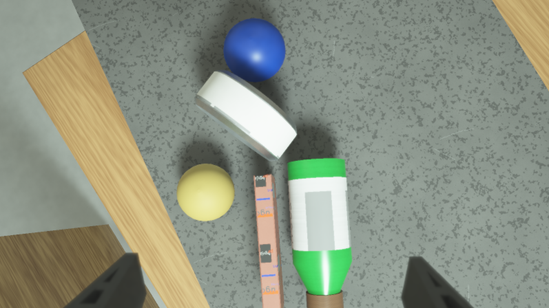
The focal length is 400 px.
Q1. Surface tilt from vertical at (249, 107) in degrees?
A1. 79

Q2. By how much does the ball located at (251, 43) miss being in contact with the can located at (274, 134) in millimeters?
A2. 8

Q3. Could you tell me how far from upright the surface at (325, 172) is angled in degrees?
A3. 76

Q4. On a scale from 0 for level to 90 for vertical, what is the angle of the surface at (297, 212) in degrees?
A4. 48

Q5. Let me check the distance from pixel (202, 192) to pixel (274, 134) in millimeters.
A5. 76

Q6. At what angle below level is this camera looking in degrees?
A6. 82

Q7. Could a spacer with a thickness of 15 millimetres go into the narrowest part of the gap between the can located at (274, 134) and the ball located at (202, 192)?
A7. yep

